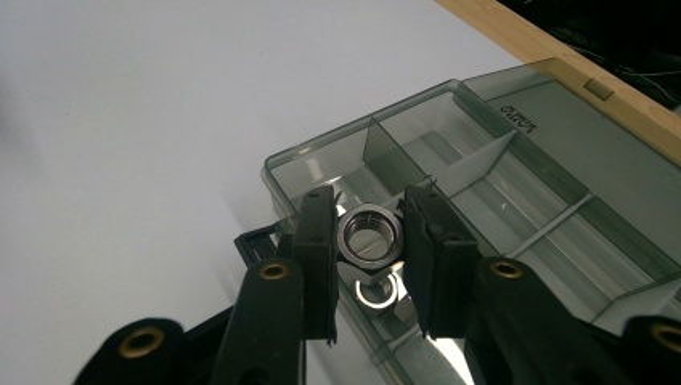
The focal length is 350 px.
Which one's nearer, point (x=29, y=361) or point (x=622, y=294)? Tell me briefly.

Between point (x=622, y=294) and point (x=29, y=361), the nearer to the camera turns out to be point (x=29, y=361).

Which one's nearer, point (x=338, y=40) or point (x=60, y=108)? Tell me briefly.

Between point (x=60, y=108) and point (x=338, y=40), the nearer to the camera turns out to be point (x=60, y=108).

Which one's nearer, point (x=191, y=302) or point (x=101, y=162)? Tell me briefly.

Between point (x=101, y=162) and point (x=191, y=302), the nearer to the camera turns out to be point (x=191, y=302).

Need depth of point (x=633, y=135) from the camera. Tell me briefly.

The range from the camera to point (x=633, y=135) is 25.1 cm.

Let me check the distance from point (x=338, y=40) to point (x=633, y=135). Tell me briefly.

The distance of point (x=338, y=40) from point (x=633, y=135) is about 23.4 cm.

How far is point (x=60, y=108) to point (x=101, y=162)? Tell me briefly.

Point (x=101, y=162) lies at a distance from point (x=60, y=108) of about 5.9 cm.

